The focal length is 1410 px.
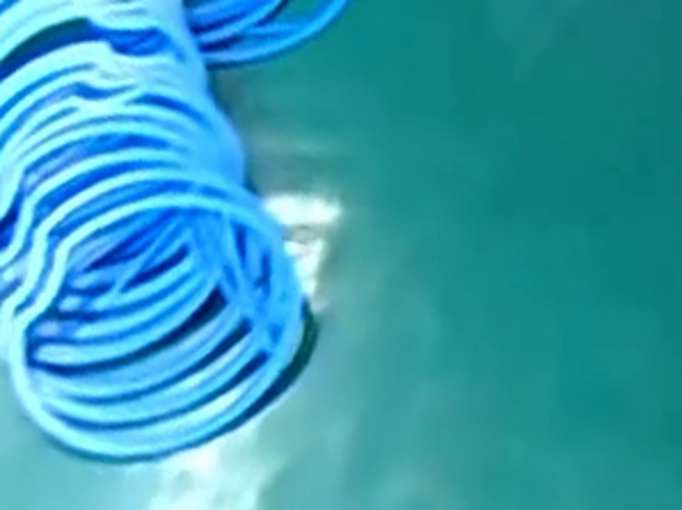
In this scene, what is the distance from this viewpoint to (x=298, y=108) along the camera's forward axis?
0.530m

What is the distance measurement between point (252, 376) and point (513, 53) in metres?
0.180

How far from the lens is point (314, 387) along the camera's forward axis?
439 millimetres

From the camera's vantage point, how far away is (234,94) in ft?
1.755

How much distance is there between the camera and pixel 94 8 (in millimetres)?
567

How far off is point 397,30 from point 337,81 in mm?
34

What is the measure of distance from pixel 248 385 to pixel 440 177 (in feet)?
0.378

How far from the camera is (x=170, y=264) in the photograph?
0.483m

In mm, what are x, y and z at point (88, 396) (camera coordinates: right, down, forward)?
(-78, 44, 458)

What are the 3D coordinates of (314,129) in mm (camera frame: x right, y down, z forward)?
(-10, -47, 525)

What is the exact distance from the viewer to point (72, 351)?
47.3 centimetres

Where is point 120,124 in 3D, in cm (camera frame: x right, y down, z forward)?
(-7.8, -4.7, 51.6)

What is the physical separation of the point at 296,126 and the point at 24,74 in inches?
4.27

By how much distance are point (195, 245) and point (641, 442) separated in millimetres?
166

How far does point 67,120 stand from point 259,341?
126mm

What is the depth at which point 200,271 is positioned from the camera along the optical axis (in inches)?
18.81

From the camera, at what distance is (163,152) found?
50.0 cm

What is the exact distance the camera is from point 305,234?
48.6 centimetres
